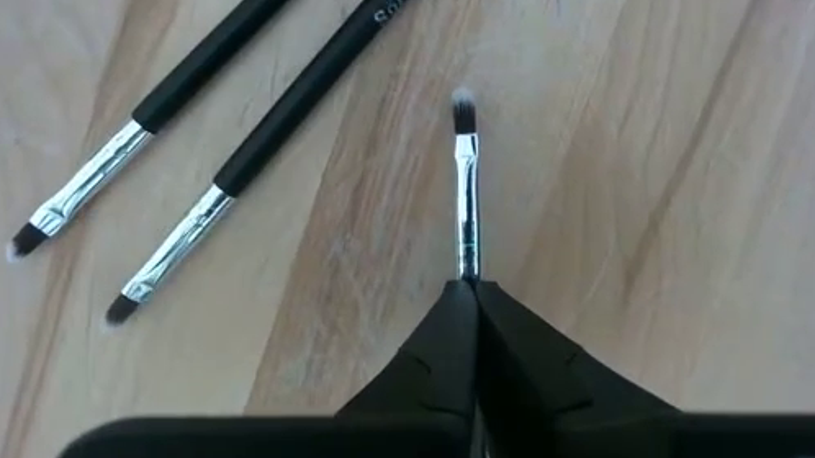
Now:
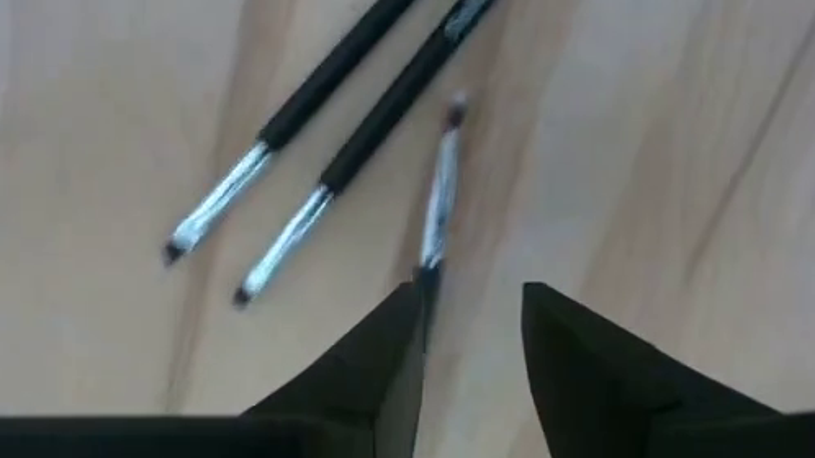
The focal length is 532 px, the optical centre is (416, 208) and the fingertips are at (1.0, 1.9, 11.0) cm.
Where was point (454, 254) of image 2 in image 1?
[363, 263]
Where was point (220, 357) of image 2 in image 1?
[86, 381]
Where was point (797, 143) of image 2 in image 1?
[738, 157]
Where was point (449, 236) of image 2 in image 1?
[356, 243]
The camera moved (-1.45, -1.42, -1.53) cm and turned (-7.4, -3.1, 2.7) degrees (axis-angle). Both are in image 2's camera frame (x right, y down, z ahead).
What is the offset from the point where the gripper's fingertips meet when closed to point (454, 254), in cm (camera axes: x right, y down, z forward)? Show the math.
In image 1: (363, 263)
Lens distortion: small
With the camera's turn undone = (363, 263) rotated by (7.4, 3.1, -2.7) degrees = (393, 196)
Parallax in x = 393 - 454 = -61 px
Pixels from centre = 393 - 416 = -23 px
Depth = (focal length · move right - pixels from centre · move ahead) / parallax = (532 · (-1.45) - (-23) · (-1.53)) / (-61) = (-771.4 - 35.19) / (-61) = -806.59 / (-61) = 13.2 cm
Right of the camera = (x - centre x) · depth / focal length = (454 - 416) · 13.2 / 532 = 0.9 cm
Down from the camera = (y - centre y) · depth / focal length = (254 - 208) · 13.2 / 532 = 1.1 cm
From the fingertips = (right, down, depth) - fingertips = (0.9, 1.1, 13.2) - (1.0, 1.9, 11.0) = (-0.1, -0.8, 2.2) cm
Would the fingertips close on that exact spot? no
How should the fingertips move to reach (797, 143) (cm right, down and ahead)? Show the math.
In image 1: (738, 157)
Lens distortion: small
With the camera's turn undone = (738, 157) rotated by (7.4, 3.1, -2.7) degrees = (782, 66)
Parallax in y = 66 - 143 = -77 px
Pixels from centre = 66 - 208 = -142 px
Depth = (focal length · move down - pixels from centre · move ahead) / parallax = (532 · (-1.42) - (-142) · (-1.53)) / (-77) = (-755.44 - 217.26) / (-77) = -972.7 / (-77) = 12.6 cm
Right of the camera = (x - centre x) · depth / focal length = (797 - 416) · 12.6 / 532 = 9.0 cm
Down from the camera = (y - centre y) · depth / focal length = (143 - 208) · 12.6 / 532 = -1.5 cm
From the fingertips = (right, down, depth) - fingertips = (9.0, -1.5, 12.6) - (1.0, 1.9, 11.0) = (8.0, -3.4, 1.6) cm
Would the fingertips close on that exact spot? no
